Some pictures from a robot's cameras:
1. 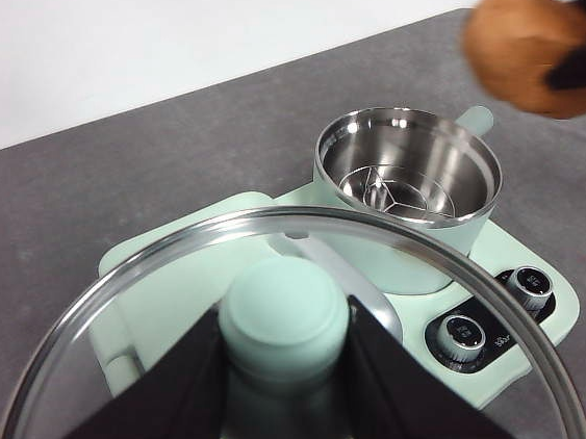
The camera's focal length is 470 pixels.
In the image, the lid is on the left.
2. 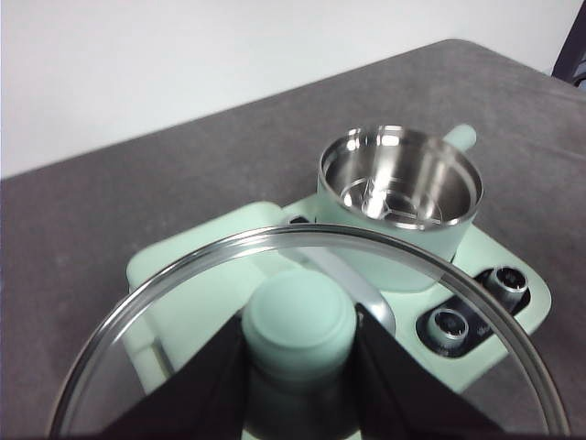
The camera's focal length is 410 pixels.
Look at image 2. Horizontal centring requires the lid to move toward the left.
